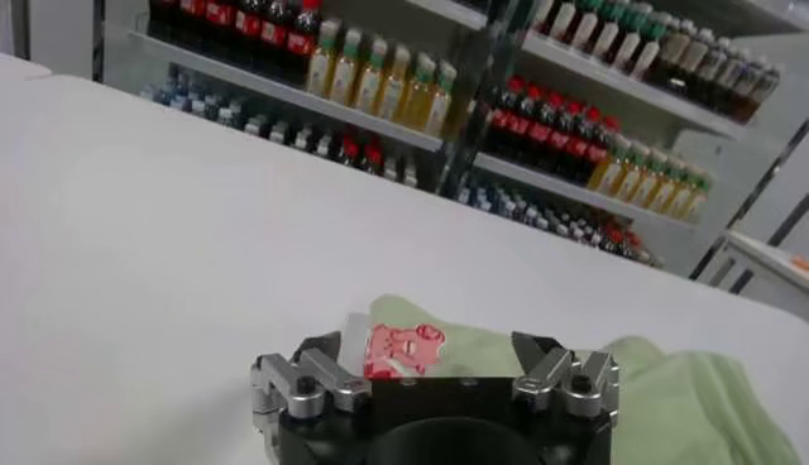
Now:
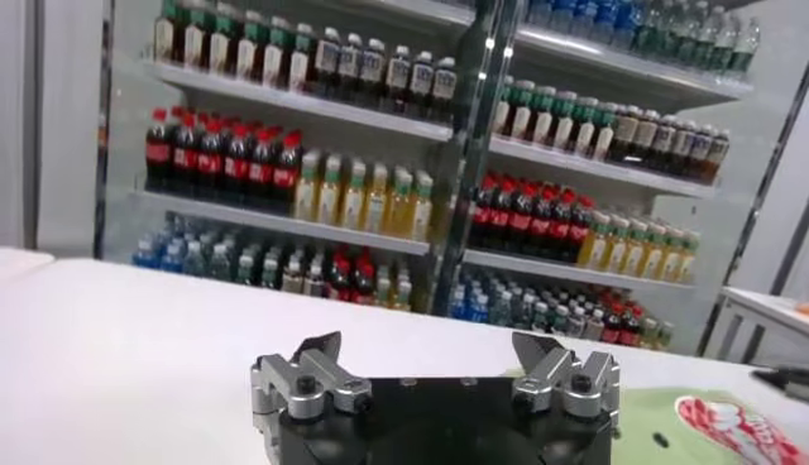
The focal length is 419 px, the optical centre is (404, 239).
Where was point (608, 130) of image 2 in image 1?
[654, 46]
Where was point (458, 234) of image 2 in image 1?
[473, 135]
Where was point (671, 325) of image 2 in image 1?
[664, 261]
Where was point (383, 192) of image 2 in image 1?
[402, 77]
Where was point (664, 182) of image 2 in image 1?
[696, 114]
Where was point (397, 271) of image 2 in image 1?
[404, 164]
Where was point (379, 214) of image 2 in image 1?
[396, 100]
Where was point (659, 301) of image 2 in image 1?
[658, 235]
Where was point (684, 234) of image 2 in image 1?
[701, 173]
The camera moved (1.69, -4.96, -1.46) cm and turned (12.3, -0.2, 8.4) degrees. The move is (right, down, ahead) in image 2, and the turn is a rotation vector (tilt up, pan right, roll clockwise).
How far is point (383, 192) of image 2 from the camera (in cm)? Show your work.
Same point in image 1: (402, 77)
Lens distortion: small
Corrected for the turn = (402, 77) rotated by (-12.3, 0.2, -8.4) degrees = (388, 175)
Disparity in y = 175 - 192 = -17 px
Pixels from centre = 175 - 239 = -64 px
Depth = (focal length * move down - pixels from centre * move ahead) / disparity = (419 * (-4.96) - (-64) * (-1.46)) / (-17) = (-2078.24 - 93.44) / (-17) = -2171.68 / (-17) = 127.7 cm
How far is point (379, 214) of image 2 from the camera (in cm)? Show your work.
Same point in image 1: (396, 100)
Lens distortion: small
Corrected for the turn = (396, 100) rotated by (-12.3, 0.2, -8.4) degrees = (385, 197)
Disparity in y = 197 - 214 = -17 px
Pixels from centre = 197 - 239 = -42 px
Depth = (focal length * move down - pixels from centre * move ahead) / disparity = (419 * (-4.96) - (-42) * (-1.46)) / (-17) = (-2078.24 - 61.32) / (-17) = -2139.56 / (-17) = 125.9 cm
